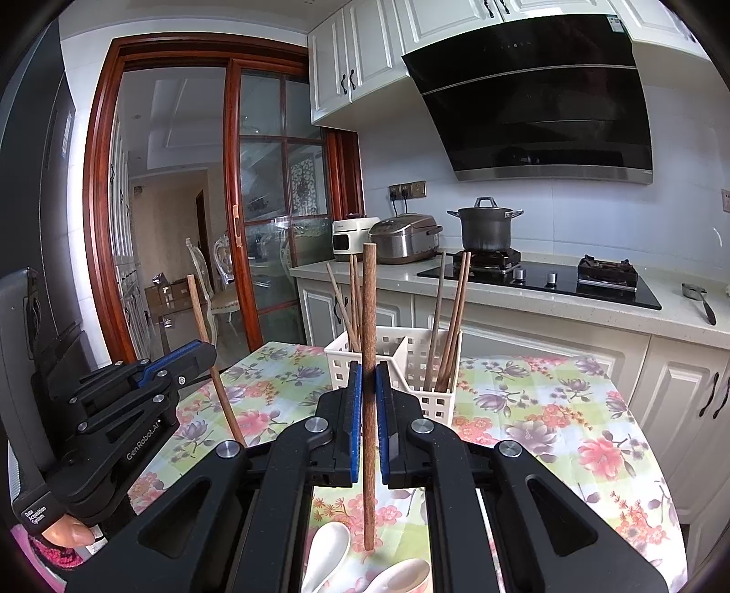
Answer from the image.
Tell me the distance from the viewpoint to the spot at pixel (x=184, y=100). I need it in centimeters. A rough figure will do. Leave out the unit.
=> 213
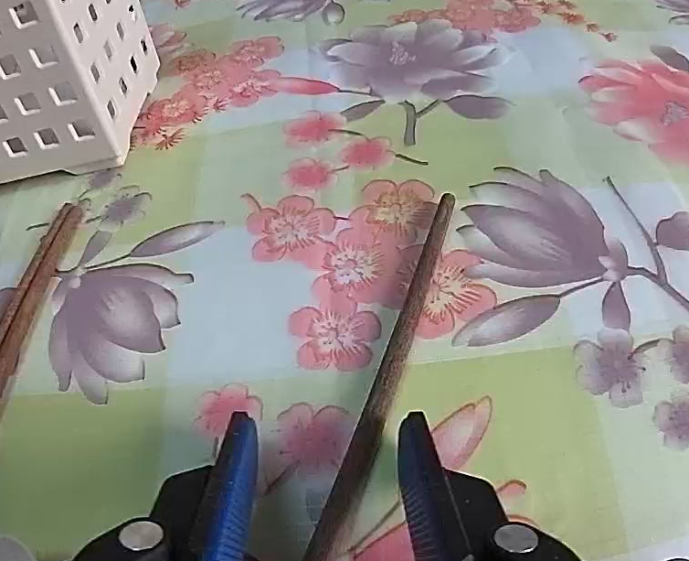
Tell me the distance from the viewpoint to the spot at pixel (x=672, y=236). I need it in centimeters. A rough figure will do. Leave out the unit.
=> 16
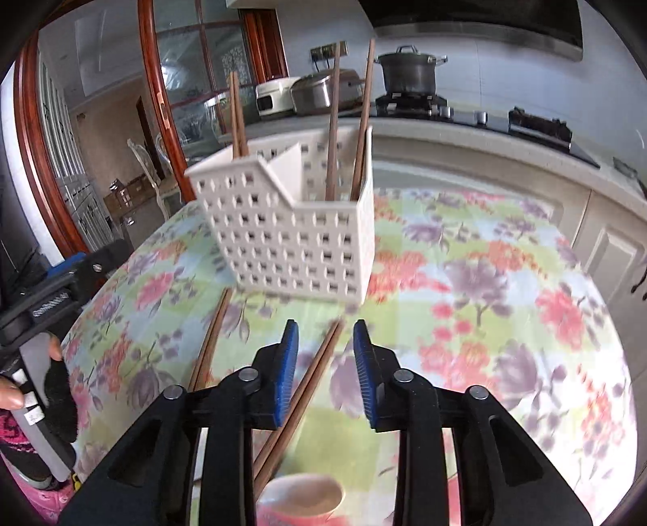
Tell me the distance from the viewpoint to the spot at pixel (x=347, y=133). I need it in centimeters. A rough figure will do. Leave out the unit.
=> 20
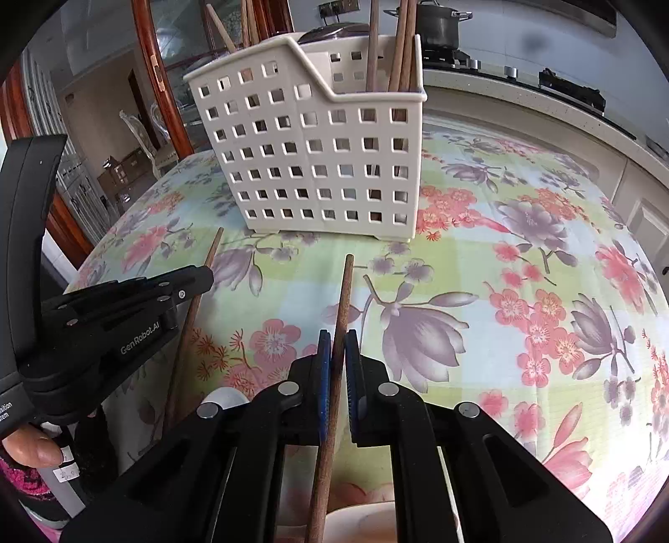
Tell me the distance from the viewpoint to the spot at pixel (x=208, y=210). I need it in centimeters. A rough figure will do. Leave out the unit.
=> 27
